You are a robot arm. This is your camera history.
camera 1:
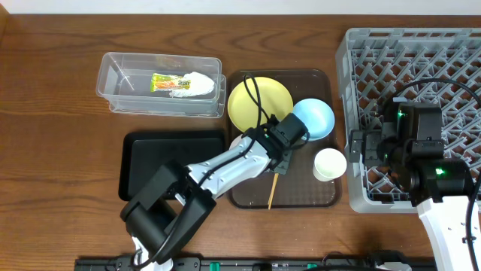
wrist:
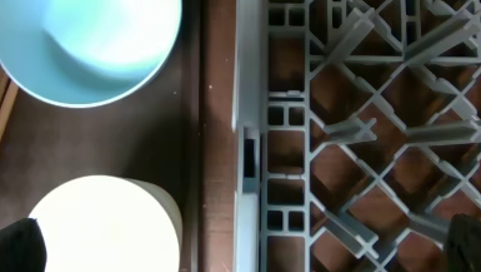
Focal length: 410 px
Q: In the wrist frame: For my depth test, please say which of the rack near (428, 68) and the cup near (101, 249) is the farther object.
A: The rack.
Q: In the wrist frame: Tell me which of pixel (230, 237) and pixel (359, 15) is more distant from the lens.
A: Pixel (230, 237).
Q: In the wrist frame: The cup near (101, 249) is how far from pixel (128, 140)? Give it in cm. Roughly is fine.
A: Around 10 cm.
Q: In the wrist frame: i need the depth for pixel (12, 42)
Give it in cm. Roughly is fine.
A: Around 25 cm.
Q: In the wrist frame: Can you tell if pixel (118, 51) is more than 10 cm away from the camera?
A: Yep.
